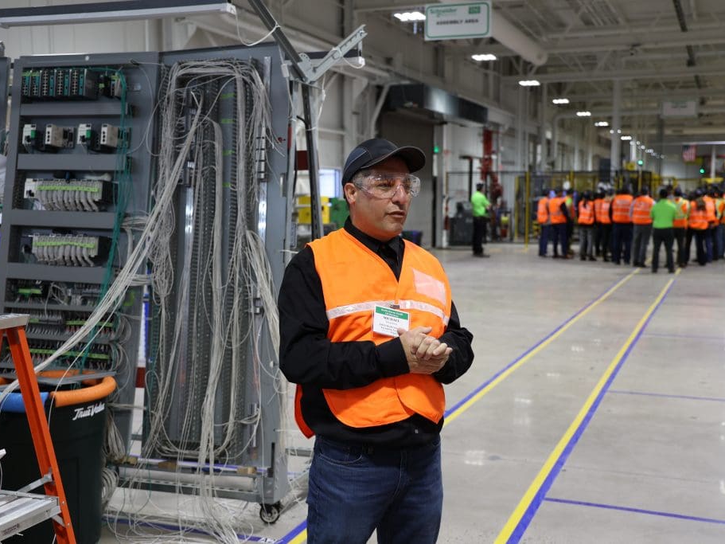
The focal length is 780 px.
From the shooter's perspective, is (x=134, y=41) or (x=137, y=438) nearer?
(x=137, y=438)

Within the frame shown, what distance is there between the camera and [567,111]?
108 ft

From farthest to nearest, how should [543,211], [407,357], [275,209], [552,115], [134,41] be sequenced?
[552,115]
[543,211]
[134,41]
[275,209]
[407,357]

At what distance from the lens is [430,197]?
22.3 meters

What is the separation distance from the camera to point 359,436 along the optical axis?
2.02m

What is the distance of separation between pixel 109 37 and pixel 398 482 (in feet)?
33.9

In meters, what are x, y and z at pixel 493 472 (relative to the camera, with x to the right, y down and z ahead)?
(0.78, 1.20, 4.64)

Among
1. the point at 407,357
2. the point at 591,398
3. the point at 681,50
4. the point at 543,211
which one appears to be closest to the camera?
the point at 407,357

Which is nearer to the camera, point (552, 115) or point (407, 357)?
point (407, 357)

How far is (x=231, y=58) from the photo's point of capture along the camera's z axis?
3.89 meters

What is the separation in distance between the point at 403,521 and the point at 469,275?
13.1 meters

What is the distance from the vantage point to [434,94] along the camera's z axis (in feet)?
59.8

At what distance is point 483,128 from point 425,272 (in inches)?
989

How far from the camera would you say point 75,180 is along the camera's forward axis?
410 cm

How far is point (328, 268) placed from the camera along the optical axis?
6.91ft

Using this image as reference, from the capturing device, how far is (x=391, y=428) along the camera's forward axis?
2.04 metres

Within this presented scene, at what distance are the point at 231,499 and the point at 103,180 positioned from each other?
5.83ft

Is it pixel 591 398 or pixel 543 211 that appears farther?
pixel 543 211

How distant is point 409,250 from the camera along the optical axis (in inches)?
90.0

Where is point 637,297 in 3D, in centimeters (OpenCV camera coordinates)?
(435, 40, 1227)

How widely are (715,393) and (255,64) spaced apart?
4.79 meters

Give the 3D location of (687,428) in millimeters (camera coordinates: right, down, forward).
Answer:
(2321, 1112, 5518)

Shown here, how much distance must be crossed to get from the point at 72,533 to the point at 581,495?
2.81m
